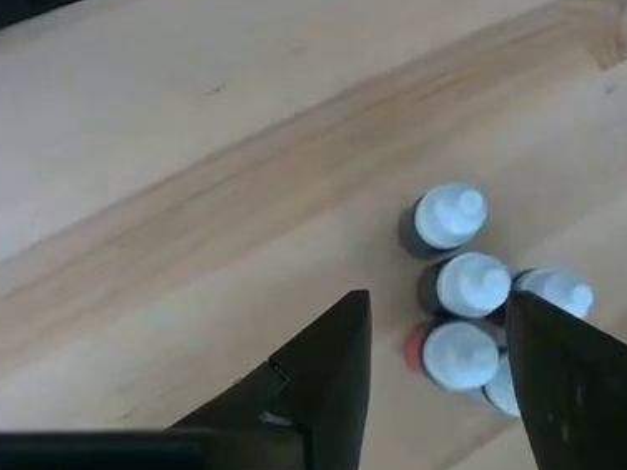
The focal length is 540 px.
<question>The spot at (x=544, y=349) — depth in centimeters?</question>
<answer>8.1 cm</answer>
<question>The spot at (x=617, y=399) — depth in centimeters?</question>
<answer>6.1 cm</answer>
<question>The spot at (x=368, y=445) — depth in centimeters?</question>
<answer>16.6 cm</answer>
<question>The spot at (x=185, y=130) — depth in centimeters?</question>
<answer>17.9 cm</answer>
<question>The spot at (x=77, y=334) — depth in centimeters?</question>
<answer>16.8 cm</answer>
